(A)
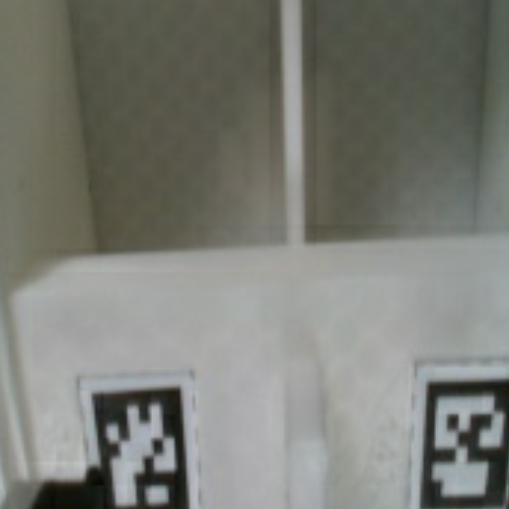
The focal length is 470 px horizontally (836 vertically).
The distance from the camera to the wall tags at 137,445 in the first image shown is 10.3 centimetres.
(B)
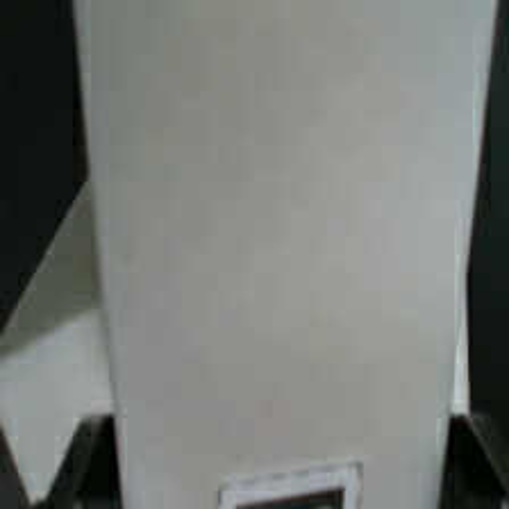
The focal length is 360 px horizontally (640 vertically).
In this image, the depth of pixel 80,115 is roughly 20.0 centimetres.
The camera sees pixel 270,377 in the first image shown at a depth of 9.9 centimetres.
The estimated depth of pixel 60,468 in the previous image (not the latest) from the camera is 10.5 centimetres.
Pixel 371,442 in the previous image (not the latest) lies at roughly 10.1 centimetres from the camera.
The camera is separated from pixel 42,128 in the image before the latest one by 12.0 centimetres.
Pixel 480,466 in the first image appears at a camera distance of 10.2 centimetres.
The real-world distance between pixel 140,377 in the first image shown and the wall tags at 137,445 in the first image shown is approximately 1.0 centimetres.
